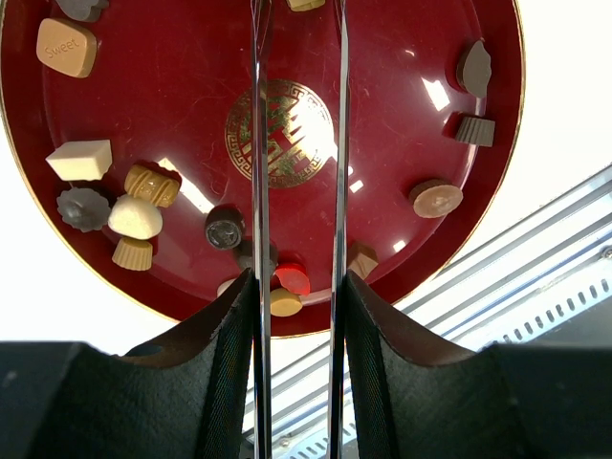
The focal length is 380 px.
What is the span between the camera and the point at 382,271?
11.81 inches

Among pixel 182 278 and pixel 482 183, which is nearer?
pixel 482 183

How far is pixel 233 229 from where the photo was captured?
10.11 inches

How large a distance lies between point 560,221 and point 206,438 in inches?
13.00

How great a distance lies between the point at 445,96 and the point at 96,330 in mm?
315

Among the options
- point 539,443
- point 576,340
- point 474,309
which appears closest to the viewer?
point 539,443

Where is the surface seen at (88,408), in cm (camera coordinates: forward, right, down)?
(3.5, -2.0, 1.7)

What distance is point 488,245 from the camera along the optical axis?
30.8cm

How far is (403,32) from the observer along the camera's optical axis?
224mm

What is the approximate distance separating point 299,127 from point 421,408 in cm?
21.1

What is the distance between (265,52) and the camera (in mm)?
221

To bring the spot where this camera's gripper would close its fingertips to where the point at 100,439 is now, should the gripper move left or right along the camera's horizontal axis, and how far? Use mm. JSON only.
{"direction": "left", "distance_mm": 17}

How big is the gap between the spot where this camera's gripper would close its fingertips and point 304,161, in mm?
123

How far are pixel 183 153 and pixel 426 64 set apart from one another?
6.49 inches

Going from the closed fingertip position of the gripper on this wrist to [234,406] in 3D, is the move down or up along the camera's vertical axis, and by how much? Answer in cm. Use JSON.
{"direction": "down", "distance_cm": 2.4}

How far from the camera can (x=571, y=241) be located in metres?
0.32

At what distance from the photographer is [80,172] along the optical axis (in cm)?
21.7

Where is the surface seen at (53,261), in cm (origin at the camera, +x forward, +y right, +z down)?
(26.9, -18.4, 2.2)

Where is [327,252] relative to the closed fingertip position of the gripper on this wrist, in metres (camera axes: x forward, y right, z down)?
(0.139, 0.019, -0.002)

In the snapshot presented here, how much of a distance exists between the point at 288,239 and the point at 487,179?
146 millimetres

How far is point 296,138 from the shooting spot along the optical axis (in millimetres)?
246

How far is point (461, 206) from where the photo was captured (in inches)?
10.80

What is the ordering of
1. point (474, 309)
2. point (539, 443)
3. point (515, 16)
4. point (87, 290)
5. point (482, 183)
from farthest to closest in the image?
point (474, 309)
point (87, 290)
point (482, 183)
point (515, 16)
point (539, 443)

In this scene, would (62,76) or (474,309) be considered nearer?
(62,76)

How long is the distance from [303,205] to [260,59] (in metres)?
0.10

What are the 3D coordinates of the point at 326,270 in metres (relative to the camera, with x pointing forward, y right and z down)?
(0.295, 0.015, 0.030)

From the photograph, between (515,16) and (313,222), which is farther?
(313,222)
